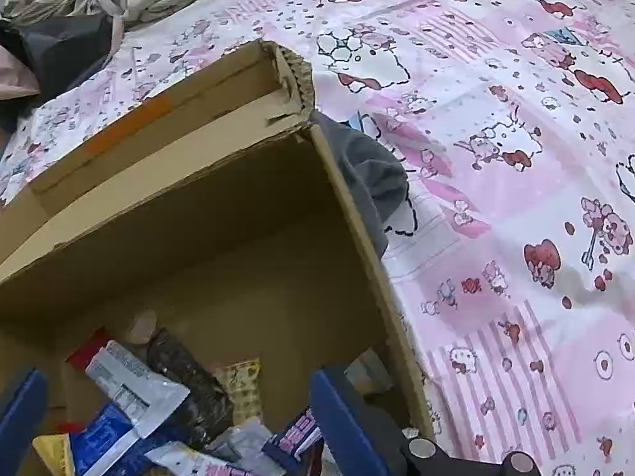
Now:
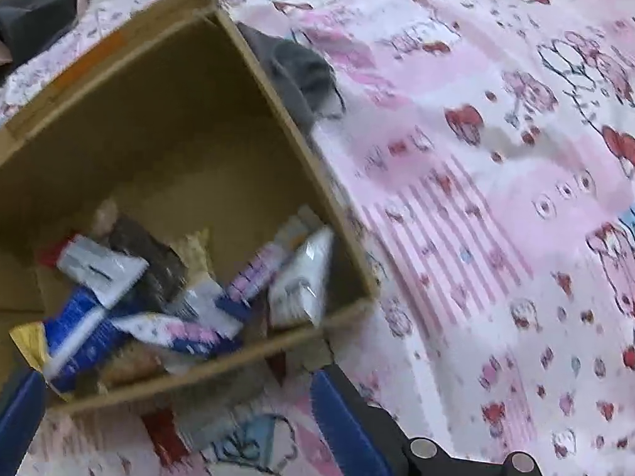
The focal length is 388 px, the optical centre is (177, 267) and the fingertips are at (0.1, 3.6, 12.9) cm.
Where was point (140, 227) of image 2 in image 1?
[182, 346]
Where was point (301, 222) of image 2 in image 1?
[364, 366]
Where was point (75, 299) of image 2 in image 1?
[105, 416]
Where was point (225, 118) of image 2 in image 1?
[290, 222]
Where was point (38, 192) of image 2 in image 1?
[66, 287]
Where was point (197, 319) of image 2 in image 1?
[241, 460]
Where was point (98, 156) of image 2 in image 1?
[139, 252]
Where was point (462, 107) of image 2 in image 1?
[543, 244]
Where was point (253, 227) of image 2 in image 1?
[310, 363]
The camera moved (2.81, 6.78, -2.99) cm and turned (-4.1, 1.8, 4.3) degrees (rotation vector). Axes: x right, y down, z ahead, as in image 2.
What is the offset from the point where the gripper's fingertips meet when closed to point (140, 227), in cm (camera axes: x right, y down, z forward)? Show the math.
Same point in image 1: (182, 346)
Lens distortion: small
Corrected for the turn = (182, 346) rotated by (4.1, -1.8, -4.3) degrees = (175, 317)
Shift in y = 317 − 227 = 90 px
Pixels from centre = 317 − 267 = 50 px
Depth = (focal length × move down − pixels from centre × move ahead) / shift = (388 × 6.78 − 50 × (-2.99)) / 90 = (2630.64 − (-149.5)) / 90 = 2780.14 / 90 = 30.9 cm
Right of the camera = (x − centre x) × depth / focal length = (140 − 177) × 30.9 / 388 = -2.9 cm
Down from the camera = (y − centre y) × depth / focal length = (227 − 267) × 30.9 / 388 = -3.2 cm
From the fingertips = (right, down, depth) − fingertips = (-2.9, -3.2, 30.9) − (0.1, 3.6, 12.9) = (-3.0, -6.8, 18.0) cm
Between the fingers? no
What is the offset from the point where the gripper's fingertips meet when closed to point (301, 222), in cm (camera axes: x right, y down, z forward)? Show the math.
Same point in image 1: (364, 366)
Lens distortion: too large to triangulate
Depth ≈ 24.7 cm
Right of the camera ≈ 8.2 cm
Down from the camera ≈ -3.0 cm
From the fingertips = (right, down, depth) − fingertips = (8.2, -3.0, 24.7) − (0.1, 3.6, 12.9) = (8.1, -6.6, 11.8) cm
Between the fingers? no
